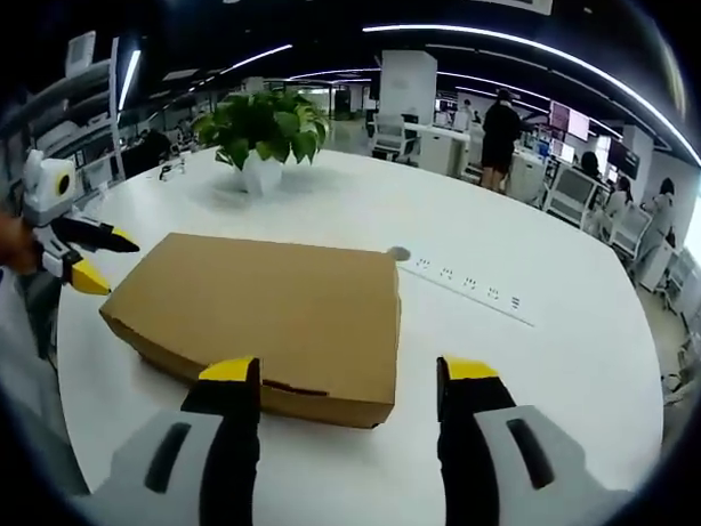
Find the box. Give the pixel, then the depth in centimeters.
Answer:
[266,310], 17.5 centimeters

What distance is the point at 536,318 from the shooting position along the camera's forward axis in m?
0.278

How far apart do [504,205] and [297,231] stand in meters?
0.623

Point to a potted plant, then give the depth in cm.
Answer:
(263,128), 47.7 cm

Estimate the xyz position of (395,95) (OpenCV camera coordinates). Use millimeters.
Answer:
(1041, -3768, 4397)

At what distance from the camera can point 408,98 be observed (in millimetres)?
4356

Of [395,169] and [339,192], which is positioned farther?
[395,169]

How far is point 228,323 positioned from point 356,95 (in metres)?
6.357

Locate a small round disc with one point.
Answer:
[399, 253]

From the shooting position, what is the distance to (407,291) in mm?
328

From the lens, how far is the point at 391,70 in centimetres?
410.8

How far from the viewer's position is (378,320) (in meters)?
0.172

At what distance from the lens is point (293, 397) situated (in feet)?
0.429

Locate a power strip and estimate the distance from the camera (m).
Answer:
(470, 288), 0.335 m

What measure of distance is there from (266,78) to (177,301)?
23.866 feet

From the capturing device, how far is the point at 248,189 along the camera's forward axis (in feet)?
1.997

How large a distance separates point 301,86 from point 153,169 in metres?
5.629

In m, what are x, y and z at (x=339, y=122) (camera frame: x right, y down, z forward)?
(-0.248, -3.380, 5.092)

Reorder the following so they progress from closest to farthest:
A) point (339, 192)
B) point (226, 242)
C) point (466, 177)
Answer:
1. point (226, 242)
2. point (339, 192)
3. point (466, 177)

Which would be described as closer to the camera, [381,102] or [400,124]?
[400,124]

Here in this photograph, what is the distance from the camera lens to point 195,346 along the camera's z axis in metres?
0.141
